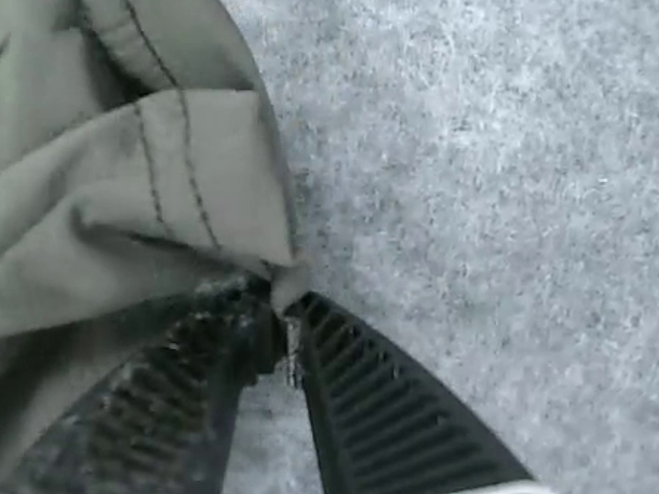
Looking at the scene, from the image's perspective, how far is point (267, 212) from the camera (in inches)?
5.12

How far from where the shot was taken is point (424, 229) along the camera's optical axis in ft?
0.524

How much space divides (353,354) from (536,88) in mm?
88

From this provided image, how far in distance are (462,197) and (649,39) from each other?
2.46 inches

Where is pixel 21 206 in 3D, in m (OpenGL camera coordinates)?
(-0.056, 0.007, -0.123)

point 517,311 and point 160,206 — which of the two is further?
point 517,311

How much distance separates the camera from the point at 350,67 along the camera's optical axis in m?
0.157

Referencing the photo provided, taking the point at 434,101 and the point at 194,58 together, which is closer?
the point at 194,58

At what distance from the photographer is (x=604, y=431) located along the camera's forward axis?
165 mm

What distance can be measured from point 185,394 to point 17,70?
69 mm

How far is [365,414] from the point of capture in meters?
0.101

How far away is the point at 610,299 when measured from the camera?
0.165m

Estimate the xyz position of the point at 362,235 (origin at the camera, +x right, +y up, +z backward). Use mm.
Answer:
(8, 3, -158)

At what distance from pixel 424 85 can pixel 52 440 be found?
4.39 inches

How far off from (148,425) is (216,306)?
34mm

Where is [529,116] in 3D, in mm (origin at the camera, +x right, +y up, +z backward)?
(49, 32, -163)

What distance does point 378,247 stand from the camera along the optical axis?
6.23 inches

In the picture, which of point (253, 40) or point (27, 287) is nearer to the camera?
point (27, 287)

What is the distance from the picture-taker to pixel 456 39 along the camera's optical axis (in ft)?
0.527

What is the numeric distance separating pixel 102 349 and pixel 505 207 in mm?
97

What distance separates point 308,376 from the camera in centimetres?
11.7
